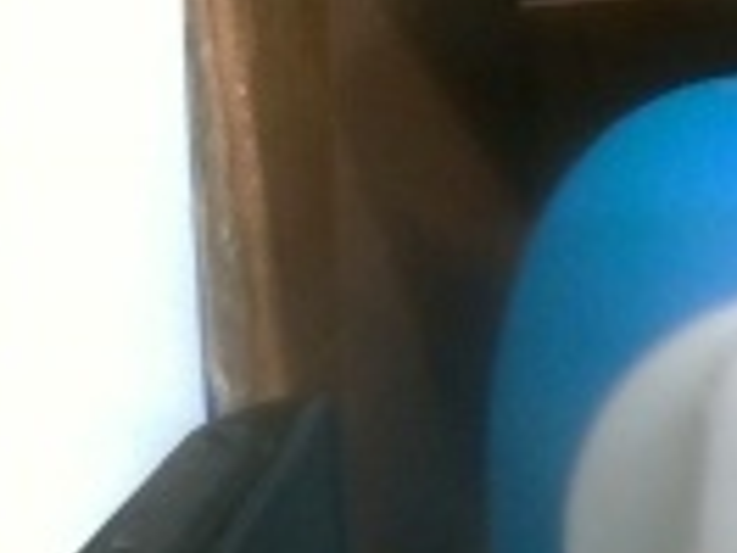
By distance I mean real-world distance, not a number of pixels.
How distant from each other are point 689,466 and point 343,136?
71 mm

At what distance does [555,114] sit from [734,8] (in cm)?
4.0

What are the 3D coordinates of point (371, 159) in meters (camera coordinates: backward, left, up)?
(-0.138, -0.001, 0.013)

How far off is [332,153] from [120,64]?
16.8 cm

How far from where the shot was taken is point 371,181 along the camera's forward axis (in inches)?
5.42

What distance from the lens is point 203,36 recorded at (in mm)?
104

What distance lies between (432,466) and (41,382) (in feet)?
0.51

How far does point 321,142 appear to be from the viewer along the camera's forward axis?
122 millimetres

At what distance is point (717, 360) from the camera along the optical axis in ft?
0.23

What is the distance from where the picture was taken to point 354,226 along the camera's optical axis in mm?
131

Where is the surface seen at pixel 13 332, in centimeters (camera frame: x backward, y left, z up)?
(-29.2, 7.8, -1.4)

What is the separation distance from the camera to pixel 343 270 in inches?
4.98

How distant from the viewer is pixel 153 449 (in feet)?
0.93

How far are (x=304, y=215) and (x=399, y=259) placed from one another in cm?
3.1

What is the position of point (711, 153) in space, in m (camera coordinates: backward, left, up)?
(-0.082, -0.024, 0.009)

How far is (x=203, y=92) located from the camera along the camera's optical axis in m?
0.10

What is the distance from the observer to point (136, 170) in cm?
28.1
